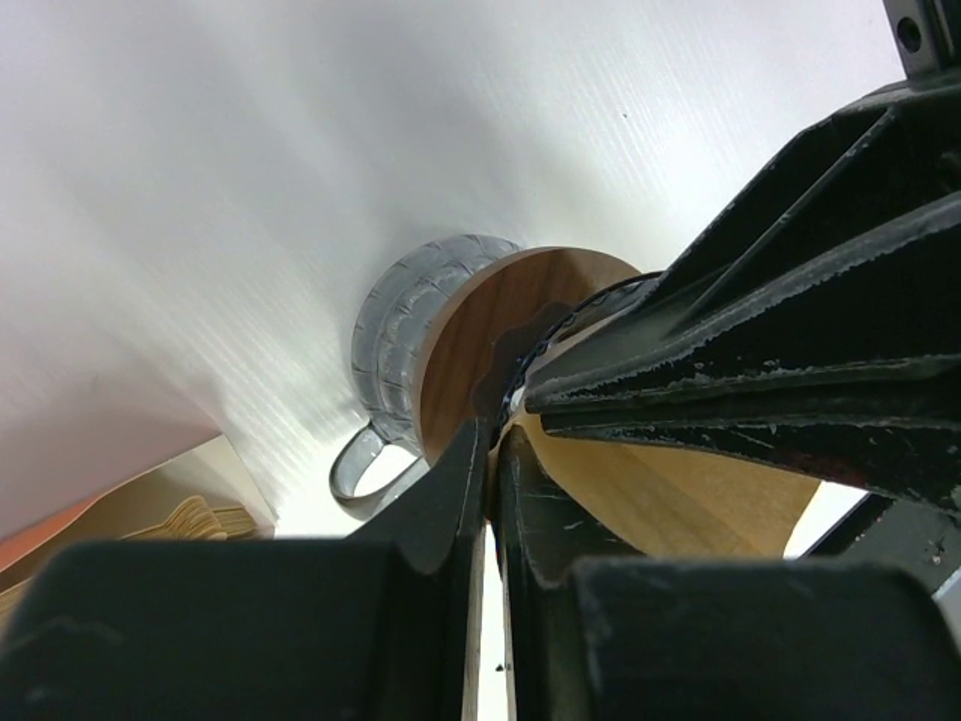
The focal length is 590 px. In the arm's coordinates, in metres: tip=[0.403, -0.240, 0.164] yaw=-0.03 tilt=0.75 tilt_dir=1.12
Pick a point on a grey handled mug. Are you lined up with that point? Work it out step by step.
Grey handled mug: pixel (409, 296)
Spot straight below the gripper: (453, 403)
Gap right in the image ≈ 0.003 m
Gap up in the image ≈ 0.027 m
Image right, in the arm's axes = (cos(yaw), sin(yaw)) = (cos(-0.03), sin(-0.03)) = (1.000, -0.030)
Image up, in the arm's axes = (-sin(yaw), cos(yaw)) = (0.030, 1.000)
Move = gap right · image right + gap up · image up = 0.003 · (1.000, -0.030) + 0.027 · (0.030, 1.000) = (0.004, 0.027) m
Target = tip + move = (0.403, -0.240) + (0.004, 0.027) = (0.407, -0.213) m
Distance to move = √(0.004² + 0.027²) = 0.027 m
Lined up (within 0.02 m)? 0.027 ≥ 0.02, so no
